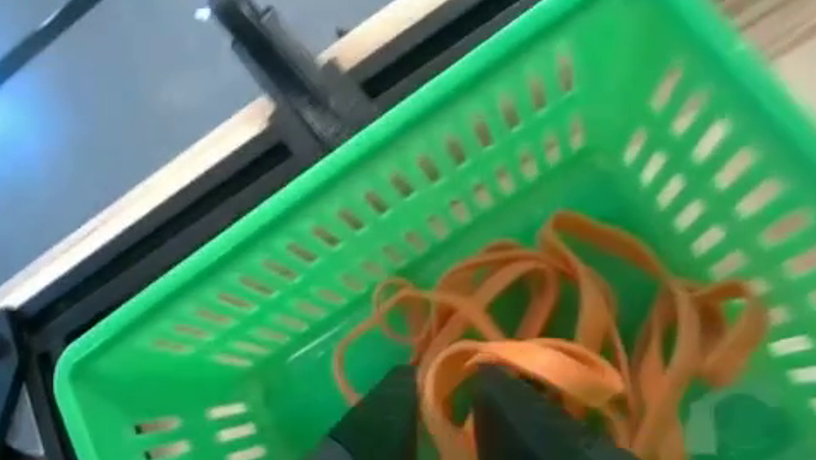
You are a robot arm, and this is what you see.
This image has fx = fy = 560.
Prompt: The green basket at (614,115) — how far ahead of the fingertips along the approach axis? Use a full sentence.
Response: The forward distance from the fingertips along the approach axis to the green basket is 1.5 in.

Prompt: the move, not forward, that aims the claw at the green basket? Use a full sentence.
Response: To line the gripper up with the green basket, it should move 1.5 in to the right and 2.0 in up.

